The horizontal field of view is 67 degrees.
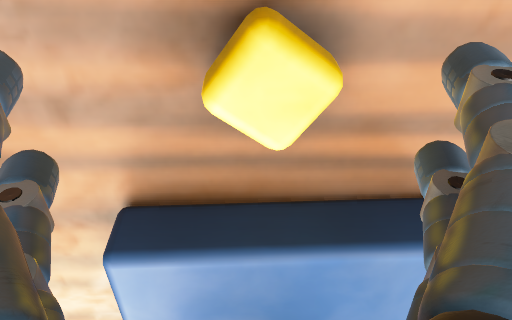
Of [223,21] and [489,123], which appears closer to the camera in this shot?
[489,123]

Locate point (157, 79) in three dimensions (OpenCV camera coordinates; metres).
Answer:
(-0.053, -0.044, 0.211)

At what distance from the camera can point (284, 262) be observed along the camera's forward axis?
8.98 inches

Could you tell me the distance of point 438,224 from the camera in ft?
0.37

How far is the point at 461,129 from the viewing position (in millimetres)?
102

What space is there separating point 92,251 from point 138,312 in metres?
0.07

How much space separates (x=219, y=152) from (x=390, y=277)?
0.13 m

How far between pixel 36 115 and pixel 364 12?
187mm

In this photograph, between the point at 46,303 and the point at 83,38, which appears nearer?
the point at 46,303

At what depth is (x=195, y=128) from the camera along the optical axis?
0.755 feet

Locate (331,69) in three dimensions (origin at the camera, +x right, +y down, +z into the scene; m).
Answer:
(0.035, -0.042, 0.179)

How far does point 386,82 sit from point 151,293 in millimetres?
187

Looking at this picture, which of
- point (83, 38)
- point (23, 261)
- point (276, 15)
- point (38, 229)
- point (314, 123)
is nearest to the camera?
point (23, 261)

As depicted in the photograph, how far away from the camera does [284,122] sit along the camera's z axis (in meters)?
0.19

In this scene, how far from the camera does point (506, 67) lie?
0.11m

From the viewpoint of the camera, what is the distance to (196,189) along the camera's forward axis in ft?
0.84

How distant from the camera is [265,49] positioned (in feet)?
0.55

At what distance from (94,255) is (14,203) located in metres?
0.19

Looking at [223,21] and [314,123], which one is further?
[314,123]

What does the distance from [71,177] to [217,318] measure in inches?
5.19

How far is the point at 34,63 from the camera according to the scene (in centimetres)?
20.3

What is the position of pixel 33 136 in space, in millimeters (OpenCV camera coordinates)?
(-131, -14, 229)

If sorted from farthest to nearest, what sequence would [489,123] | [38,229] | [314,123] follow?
[314,123]
[38,229]
[489,123]
